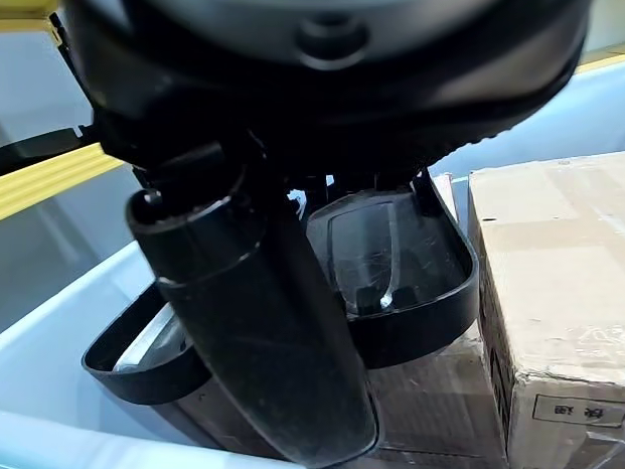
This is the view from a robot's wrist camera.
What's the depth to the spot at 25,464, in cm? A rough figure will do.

11 centimeters

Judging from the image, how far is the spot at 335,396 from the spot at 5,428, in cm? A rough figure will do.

16 centimeters

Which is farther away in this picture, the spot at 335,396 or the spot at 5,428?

The spot at 5,428

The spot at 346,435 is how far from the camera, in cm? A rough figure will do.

8 centimeters

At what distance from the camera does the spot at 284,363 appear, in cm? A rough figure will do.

7 centimeters

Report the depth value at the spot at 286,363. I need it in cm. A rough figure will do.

7 centimeters

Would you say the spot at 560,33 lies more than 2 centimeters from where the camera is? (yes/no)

Yes

